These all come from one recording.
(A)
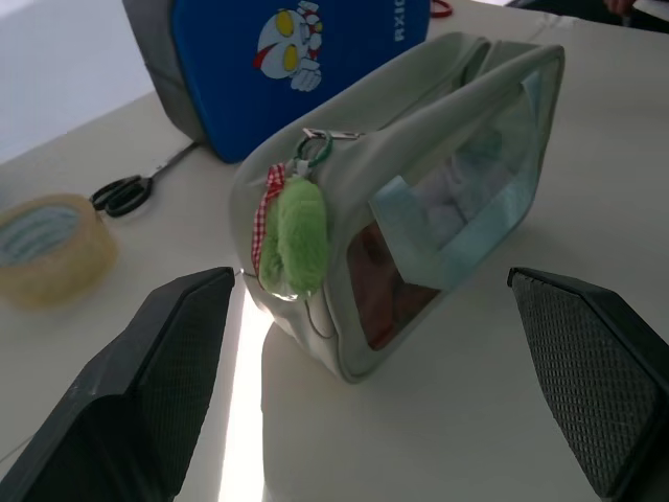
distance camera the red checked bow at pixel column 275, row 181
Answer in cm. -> Somewhere near 19.7 cm.
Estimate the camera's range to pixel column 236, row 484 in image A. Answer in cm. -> About 24.3 cm from the camera.
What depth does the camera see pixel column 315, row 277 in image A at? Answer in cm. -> It's 18.2 cm away.
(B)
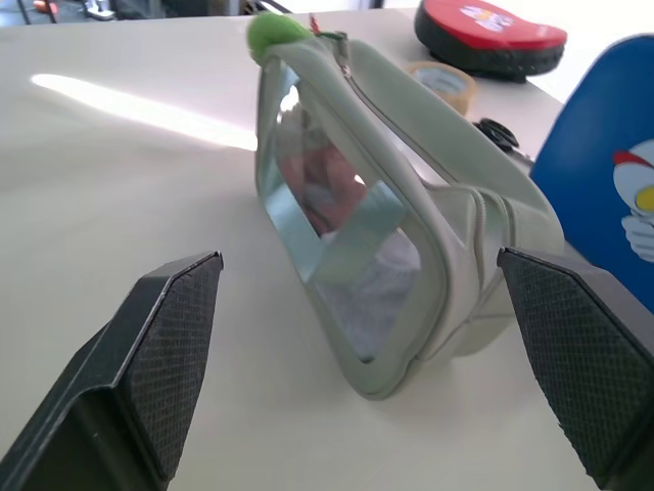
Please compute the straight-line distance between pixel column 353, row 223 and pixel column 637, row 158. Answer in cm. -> 27.5 cm
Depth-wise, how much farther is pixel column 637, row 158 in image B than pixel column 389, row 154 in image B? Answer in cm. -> 13.2 cm more distance.
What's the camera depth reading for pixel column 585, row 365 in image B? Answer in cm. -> About 6.9 cm from the camera.
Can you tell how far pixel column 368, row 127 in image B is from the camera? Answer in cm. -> 21.2 cm or so.
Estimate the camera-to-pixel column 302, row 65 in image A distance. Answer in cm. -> Its depth is about 45.1 cm.
